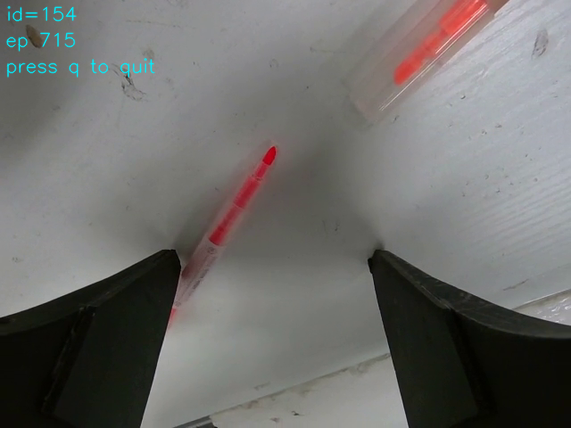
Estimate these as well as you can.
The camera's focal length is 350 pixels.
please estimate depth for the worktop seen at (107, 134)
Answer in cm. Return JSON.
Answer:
{"value_cm": 11.7}
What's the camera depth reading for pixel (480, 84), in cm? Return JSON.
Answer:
{"value_cm": 10.2}
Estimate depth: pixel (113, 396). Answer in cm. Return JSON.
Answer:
{"value_cm": 9.5}
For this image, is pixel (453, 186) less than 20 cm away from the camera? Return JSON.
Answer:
{"value": true}
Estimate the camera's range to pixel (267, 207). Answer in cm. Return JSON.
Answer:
{"value_cm": 13.4}
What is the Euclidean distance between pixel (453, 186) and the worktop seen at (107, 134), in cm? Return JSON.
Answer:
{"value_cm": 12.2}
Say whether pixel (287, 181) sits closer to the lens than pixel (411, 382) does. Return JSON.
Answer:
{"value": false}
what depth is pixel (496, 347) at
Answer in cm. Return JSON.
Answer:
{"value_cm": 6.0}
